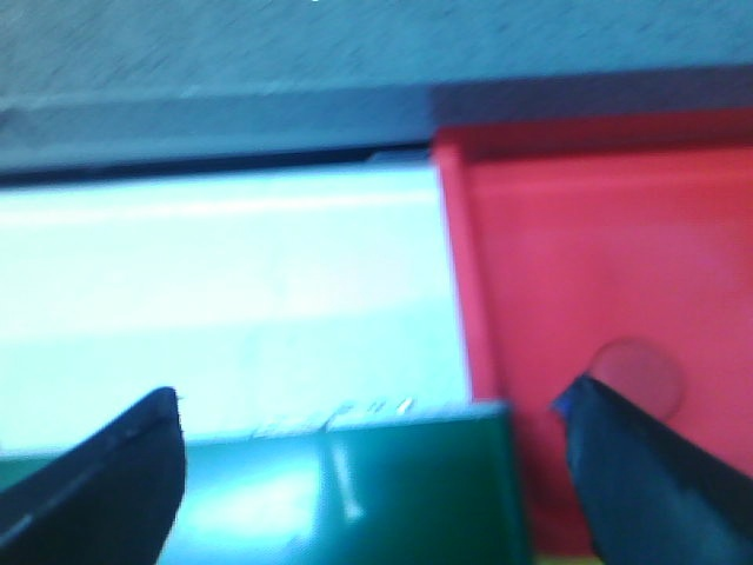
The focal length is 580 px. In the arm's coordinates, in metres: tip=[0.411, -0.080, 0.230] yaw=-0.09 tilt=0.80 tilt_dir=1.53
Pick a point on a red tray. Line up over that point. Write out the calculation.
Red tray: pixel (600, 232)
Spot straight below the gripper: (405, 487)
Gap right in the image ≈ 0.121 m
Gap up in the image ≈ 0.146 m
Image right, in the arm's axes = (cos(yaw), sin(yaw)) = (cos(-0.09), sin(-0.09)) = (0.996, -0.090)
Image up, in the arm's axes = (-sin(yaw), cos(yaw)) = (0.090, 0.996)
Move = gap right × image right + gap up × image up = 0.121 × (0.996, -0.090) + 0.146 × (0.090, 0.996) = (0.134, 0.135) m
New position = tip + move = (0.411, -0.080) + (0.134, 0.135) = (0.545, 0.055) m
Distance to move = √(0.134² + 0.135²) = 0.190 m
Already lined up (within 0.02 m)? 0.190 ≥ 0.02, so no
